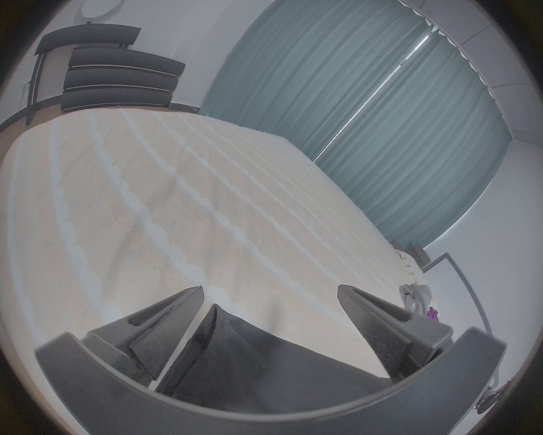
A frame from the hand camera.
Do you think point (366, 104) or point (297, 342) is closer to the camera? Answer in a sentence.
Comparing point (366, 104) and point (297, 342), the smaller distance from the camera belongs to point (297, 342).
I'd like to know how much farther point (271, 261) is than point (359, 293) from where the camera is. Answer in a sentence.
The camera's distance to point (271, 261) is greater than its distance to point (359, 293) by 12.1 centimeters.
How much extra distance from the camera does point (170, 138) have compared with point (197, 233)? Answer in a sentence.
Seen from the camera, point (170, 138) lies further off than point (197, 233) by about 8.0 centimeters.
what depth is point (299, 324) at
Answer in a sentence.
In this image, the depth of point (299, 324) is roughly 15.3 centimeters.
